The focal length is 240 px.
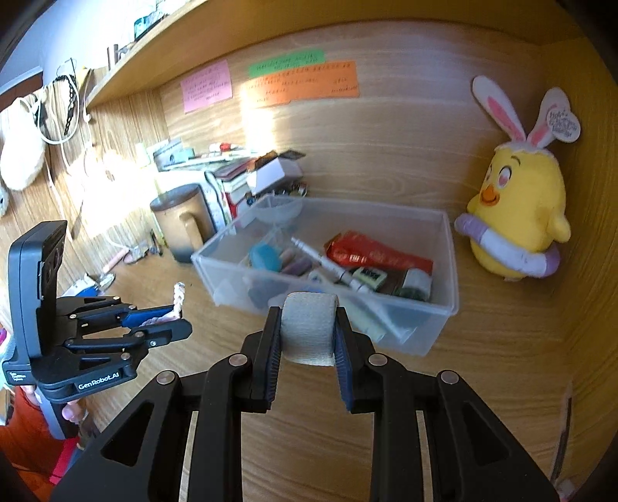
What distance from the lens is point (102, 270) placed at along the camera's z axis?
379 mm

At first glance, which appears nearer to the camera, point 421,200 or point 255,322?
point 255,322

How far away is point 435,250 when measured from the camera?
10.60 inches

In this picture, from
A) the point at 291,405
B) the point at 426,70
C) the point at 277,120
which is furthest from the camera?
the point at 277,120

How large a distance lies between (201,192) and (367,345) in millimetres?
374

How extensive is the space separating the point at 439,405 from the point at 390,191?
37.3cm

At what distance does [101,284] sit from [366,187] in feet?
1.798

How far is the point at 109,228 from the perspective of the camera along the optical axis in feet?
1.271

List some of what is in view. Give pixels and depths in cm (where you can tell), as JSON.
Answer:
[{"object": "desk", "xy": [483, 348], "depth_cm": 17.7}, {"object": "white marker", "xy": [328, 265], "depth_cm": 28.0}, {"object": "shelf", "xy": [232, 43]}, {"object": "red foil packet", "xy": [377, 253], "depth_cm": 27.4}]

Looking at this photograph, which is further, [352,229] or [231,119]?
[231,119]

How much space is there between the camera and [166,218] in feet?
1.023

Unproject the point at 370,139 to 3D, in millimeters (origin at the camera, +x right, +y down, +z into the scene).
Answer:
(107, -187, 341)

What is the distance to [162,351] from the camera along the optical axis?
0.229 meters

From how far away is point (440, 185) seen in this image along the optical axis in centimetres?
33.3

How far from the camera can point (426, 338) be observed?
173 mm

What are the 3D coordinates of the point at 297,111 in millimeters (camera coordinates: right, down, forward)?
(-11, -248, 356)

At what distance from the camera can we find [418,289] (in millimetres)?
191

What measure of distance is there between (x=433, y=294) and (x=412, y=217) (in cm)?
10.5
